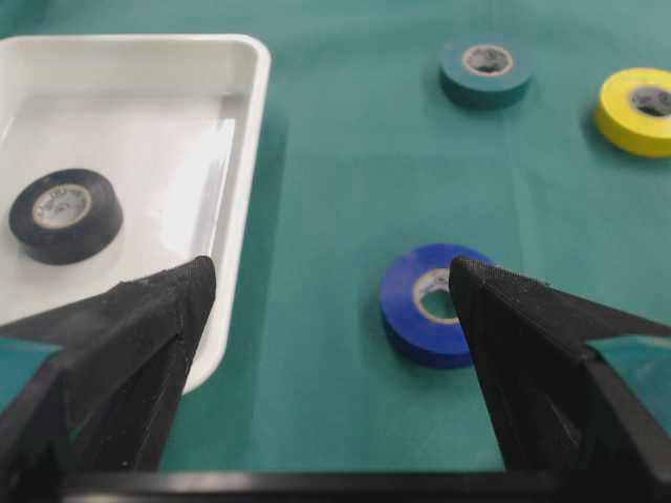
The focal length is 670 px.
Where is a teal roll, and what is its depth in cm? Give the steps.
Position in the image: (485, 68)
Edge pixels: (441, 71), (532, 71)
Size in the image = 532 - 441 = 91 px
True size: about 6.7 cm
Depth = focal length * true size / size in the image = 670 * 6.7 / 91 = 49.3 cm
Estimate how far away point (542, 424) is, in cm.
12.6
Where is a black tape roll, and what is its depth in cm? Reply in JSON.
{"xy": [66, 215], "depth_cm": 43.2}
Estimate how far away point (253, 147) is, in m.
0.434
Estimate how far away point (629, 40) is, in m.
0.548
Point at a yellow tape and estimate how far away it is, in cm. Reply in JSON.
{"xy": [632, 115], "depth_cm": 46.9}
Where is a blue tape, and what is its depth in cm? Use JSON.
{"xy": [434, 343], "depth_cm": 36.5}
